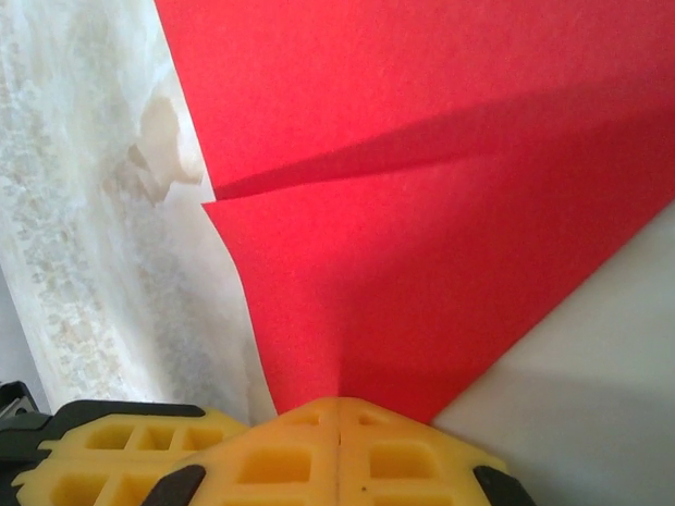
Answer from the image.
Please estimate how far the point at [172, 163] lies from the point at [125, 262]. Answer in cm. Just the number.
7.1

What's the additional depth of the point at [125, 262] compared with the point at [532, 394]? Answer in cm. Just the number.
11.1

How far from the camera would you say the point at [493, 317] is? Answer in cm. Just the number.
6.2

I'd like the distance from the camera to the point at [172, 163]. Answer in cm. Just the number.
12.0

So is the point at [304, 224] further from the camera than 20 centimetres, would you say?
Nope.

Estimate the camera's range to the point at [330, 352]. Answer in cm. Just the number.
9.0

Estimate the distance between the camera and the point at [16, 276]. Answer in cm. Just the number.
41.8

